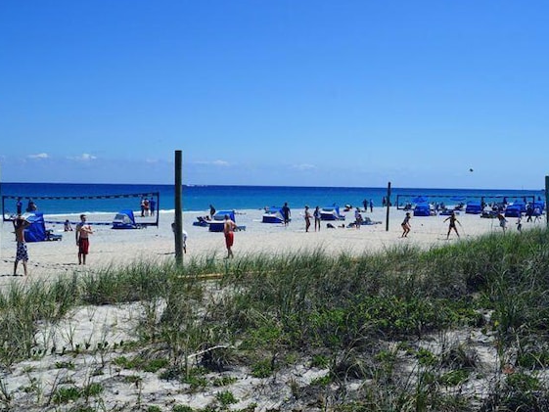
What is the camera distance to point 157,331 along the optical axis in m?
5.35

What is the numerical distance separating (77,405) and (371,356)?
2.37 m

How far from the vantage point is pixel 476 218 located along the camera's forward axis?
133 ft

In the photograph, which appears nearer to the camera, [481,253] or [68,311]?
[68,311]

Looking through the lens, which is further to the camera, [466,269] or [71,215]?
[71,215]

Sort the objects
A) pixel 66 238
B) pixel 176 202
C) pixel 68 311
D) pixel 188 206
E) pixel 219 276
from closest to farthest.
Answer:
pixel 68 311
pixel 219 276
pixel 176 202
pixel 66 238
pixel 188 206

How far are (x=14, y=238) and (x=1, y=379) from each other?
2069cm

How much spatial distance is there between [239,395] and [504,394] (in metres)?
1.84

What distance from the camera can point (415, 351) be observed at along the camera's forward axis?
488cm

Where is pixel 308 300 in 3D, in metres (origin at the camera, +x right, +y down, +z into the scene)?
(0.38, 1.05, 6.19)

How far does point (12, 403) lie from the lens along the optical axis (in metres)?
3.83

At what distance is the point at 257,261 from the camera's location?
8155 millimetres

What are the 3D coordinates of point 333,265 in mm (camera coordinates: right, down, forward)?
(814, 828, 7764)

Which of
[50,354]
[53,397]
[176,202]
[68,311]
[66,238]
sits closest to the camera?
[53,397]

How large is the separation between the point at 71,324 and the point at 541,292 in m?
4.95

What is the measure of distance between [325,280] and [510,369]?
3045 mm

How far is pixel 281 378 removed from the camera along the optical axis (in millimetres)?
4387

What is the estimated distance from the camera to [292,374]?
445 centimetres

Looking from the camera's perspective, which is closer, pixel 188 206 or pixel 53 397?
pixel 53 397

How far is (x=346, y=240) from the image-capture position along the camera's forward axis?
2162 cm

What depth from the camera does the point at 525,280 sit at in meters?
6.70

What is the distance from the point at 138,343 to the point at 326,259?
3727 mm

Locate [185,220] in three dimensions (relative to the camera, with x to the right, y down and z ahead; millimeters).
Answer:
(-5879, 972, 36892)
